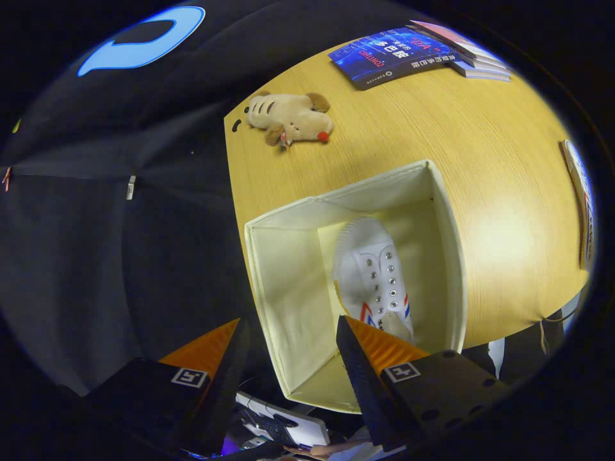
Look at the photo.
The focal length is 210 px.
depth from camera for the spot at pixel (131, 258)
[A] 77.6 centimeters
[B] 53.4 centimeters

[B] 53.4 centimeters

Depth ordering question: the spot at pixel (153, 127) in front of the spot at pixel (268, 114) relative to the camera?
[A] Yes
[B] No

[B] No

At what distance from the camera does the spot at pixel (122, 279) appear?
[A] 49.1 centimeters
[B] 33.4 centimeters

[A] 49.1 centimeters

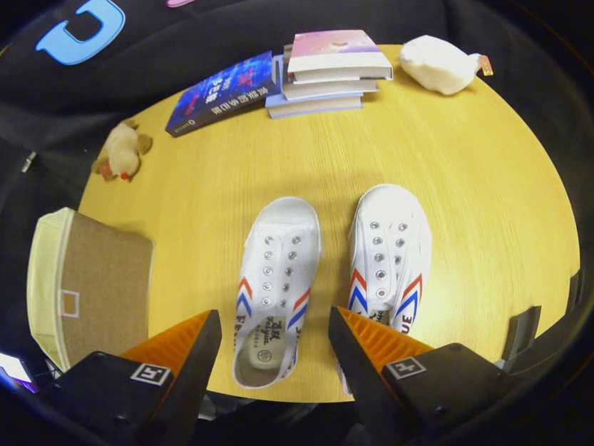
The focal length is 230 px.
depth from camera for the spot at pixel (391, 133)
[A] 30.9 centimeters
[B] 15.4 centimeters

[A] 30.9 centimeters

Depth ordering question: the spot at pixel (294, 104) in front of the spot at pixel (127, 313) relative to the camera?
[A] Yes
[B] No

[B] No

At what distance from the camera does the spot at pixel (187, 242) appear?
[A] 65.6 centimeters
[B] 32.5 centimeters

[B] 32.5 centimeters

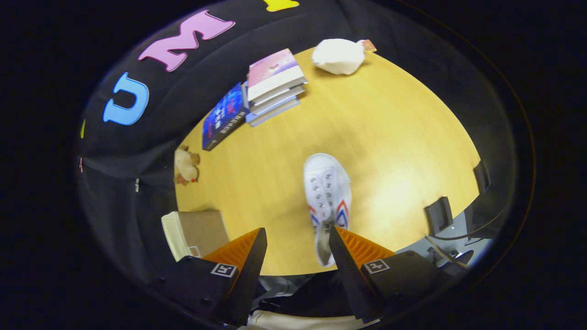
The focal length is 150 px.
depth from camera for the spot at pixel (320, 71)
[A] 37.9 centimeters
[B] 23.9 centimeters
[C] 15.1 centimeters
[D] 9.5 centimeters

[A] 37.9 centimeters

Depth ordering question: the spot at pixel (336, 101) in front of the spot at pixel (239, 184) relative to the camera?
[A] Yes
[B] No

[A] Yes

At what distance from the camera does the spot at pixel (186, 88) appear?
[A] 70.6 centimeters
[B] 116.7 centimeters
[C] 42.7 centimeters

[C] 42.7 centimeters

